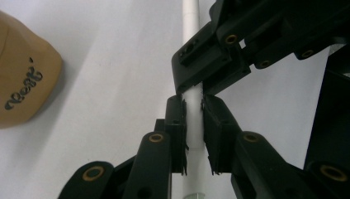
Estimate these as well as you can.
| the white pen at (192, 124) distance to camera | 0.093 m |
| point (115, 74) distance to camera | 0.166 m |
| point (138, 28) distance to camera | 0.174 m |
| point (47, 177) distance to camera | 0.150 m |
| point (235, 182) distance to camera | 0.072 m |
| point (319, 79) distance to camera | 0.172 m |
